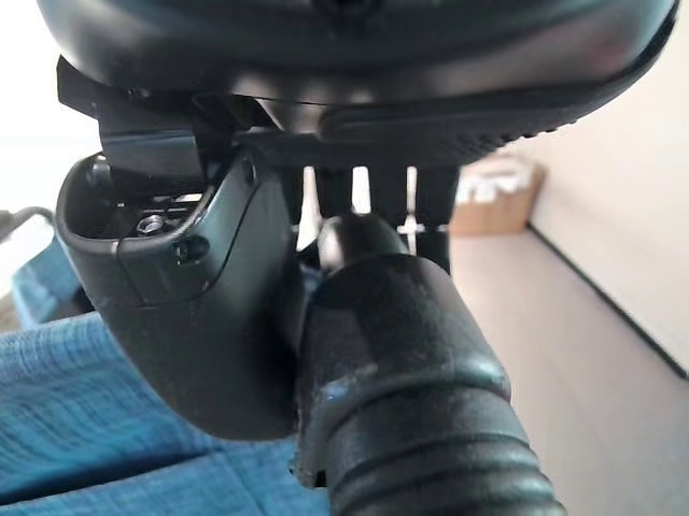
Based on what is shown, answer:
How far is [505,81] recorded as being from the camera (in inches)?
2.05

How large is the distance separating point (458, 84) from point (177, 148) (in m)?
0.051

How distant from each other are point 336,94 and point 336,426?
0.201 ft

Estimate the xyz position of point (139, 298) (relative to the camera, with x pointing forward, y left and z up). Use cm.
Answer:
(6.1, 3.8, -0.6)

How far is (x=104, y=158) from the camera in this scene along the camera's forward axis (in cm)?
6.4

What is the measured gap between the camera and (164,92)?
0.058 metres

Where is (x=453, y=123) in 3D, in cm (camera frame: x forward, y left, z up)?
(5.9, -2.0, 2.7)

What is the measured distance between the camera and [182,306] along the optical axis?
63 millimetres

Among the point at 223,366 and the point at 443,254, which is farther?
the point at 443,254

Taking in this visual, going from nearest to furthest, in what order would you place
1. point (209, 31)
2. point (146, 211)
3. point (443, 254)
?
point (209, 31)
point (146, 211)
point (443, 254)

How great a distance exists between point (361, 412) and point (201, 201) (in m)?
0.050

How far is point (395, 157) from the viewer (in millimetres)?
75

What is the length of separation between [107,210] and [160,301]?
0.023 meters

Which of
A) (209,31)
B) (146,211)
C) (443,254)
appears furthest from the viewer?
(443,254)

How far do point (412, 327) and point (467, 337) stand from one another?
1.3cm

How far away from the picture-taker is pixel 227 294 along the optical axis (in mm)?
67

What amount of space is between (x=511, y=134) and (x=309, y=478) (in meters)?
0.085

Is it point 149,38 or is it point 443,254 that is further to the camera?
point 443,254

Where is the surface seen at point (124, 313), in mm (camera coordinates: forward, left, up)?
(63, 43, -9)

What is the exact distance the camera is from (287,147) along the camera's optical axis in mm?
75

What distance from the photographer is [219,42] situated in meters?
0.046

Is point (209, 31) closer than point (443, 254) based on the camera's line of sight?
Yes

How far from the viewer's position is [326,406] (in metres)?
0.064
